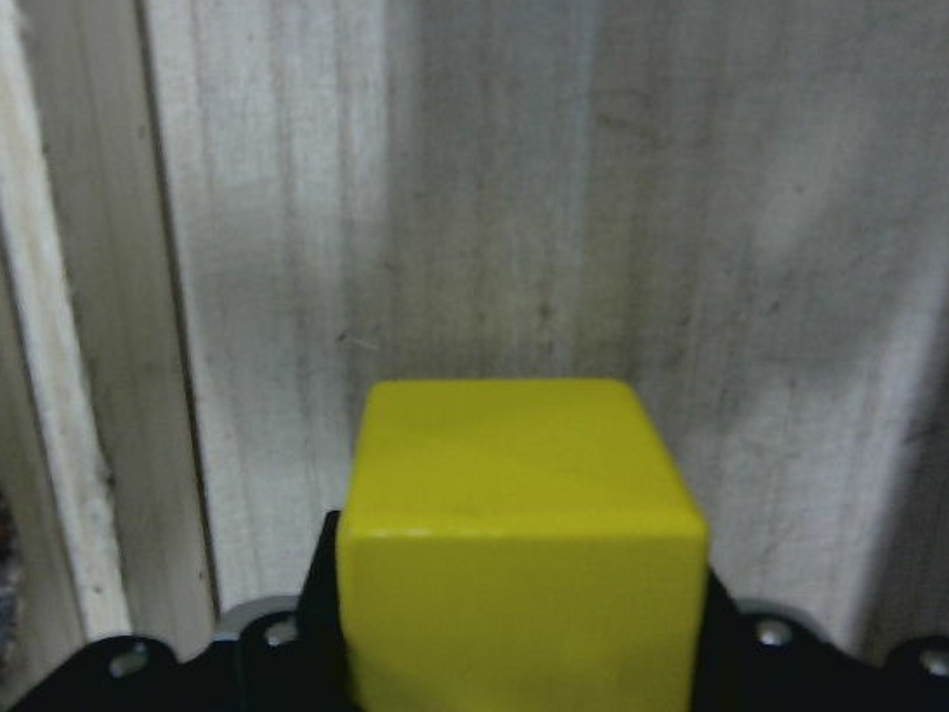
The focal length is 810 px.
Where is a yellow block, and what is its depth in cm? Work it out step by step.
Position in the image: (524, 534)
Edges: (339, 546), (705, 546)
Span in pixels = 705 - 339 = 366 px
Actual span ≈ 4.9 cm
Distance = focal length · actual span / span in pixels = 810 · 4.9 / 366 = 10.8 cm
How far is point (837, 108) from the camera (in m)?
0.145
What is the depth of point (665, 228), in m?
0.154
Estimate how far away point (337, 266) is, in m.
0.159
